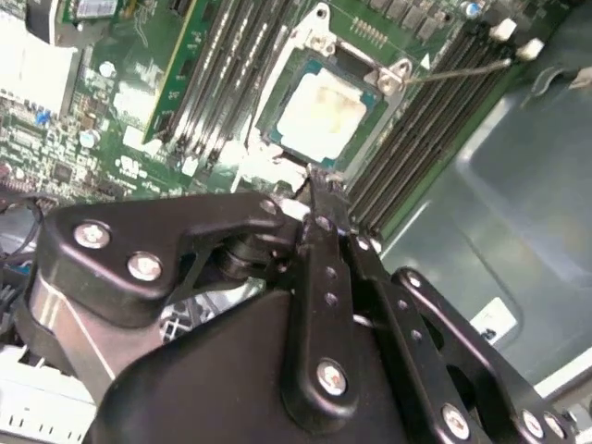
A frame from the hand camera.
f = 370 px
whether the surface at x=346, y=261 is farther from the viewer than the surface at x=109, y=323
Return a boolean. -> true
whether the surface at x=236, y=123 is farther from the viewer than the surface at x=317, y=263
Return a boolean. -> true
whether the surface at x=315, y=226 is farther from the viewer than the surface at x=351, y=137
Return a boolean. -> false
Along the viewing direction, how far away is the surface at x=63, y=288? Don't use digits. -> seven centimetres
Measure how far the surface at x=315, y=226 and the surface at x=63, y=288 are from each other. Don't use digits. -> seven centimetres
